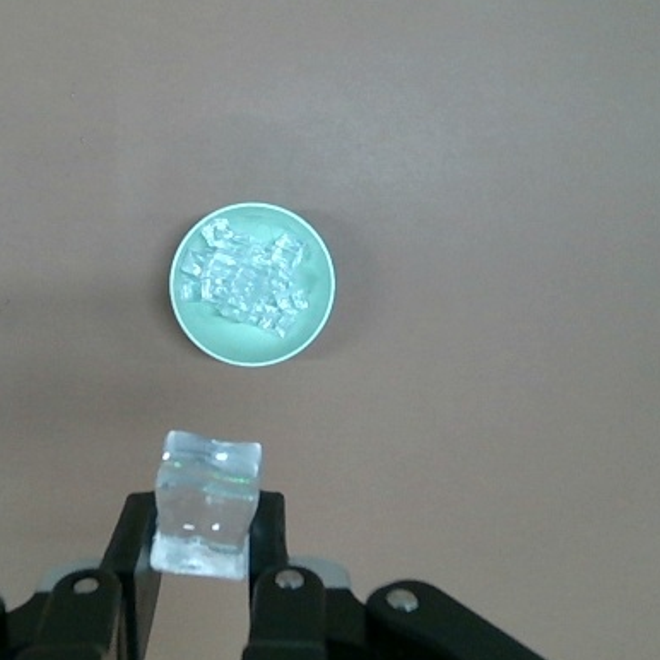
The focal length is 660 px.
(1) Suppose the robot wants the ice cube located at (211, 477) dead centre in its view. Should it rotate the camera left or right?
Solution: left
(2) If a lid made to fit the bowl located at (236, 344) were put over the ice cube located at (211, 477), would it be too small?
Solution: no
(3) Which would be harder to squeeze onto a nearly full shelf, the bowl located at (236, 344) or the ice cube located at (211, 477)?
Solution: the bowl
